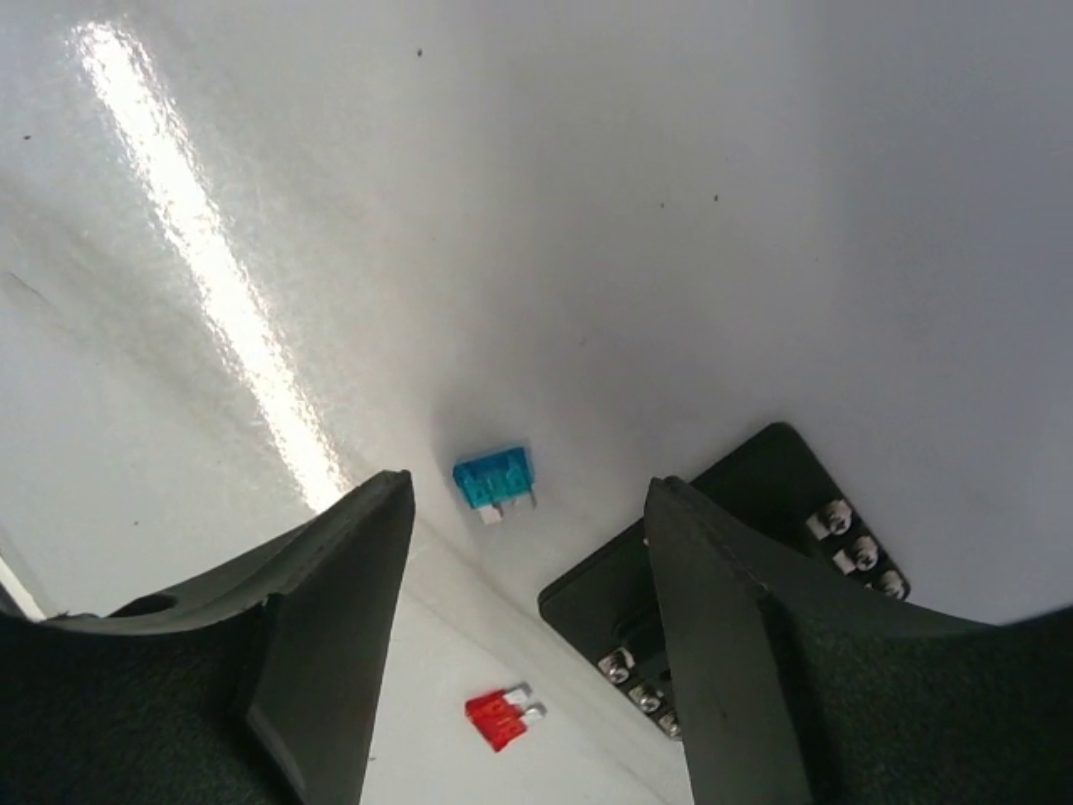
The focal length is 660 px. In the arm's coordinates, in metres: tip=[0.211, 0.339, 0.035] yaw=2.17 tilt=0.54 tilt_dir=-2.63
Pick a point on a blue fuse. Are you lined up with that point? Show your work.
Blue fuse: pixel (493, 478)
Going straight down, the gripper lands at: (514, 452)
Gap right in the picture ≈ -0.005 m
Gap up in the picture ≈ -0.007 m
Picture right, in the arm's axes = (cos(yaw), sin(yaw)) = (cos(2.17), sin(2.17)) = (-0.564, 0.826)
Picture up, in the arm's axes = (-sin(yaw), cos(yaw)) = (-0.826, -0.564)
Move = gap right * picture right + gap up * picture up = -0.005 * (-0.564, 0.826) + (-0.007) * (-0.826, -0.564) = (0.009, 0.000) m
Target = tip + move = (0.211, 0.339) + (0.009, 0.000) = (0.220, 0.339) m
Length of the move = sqrt(0.009^2 + 0.000^2) = 0.009 m
Lined up (within 0.02 m)? 0.009 < 0.02, so yes
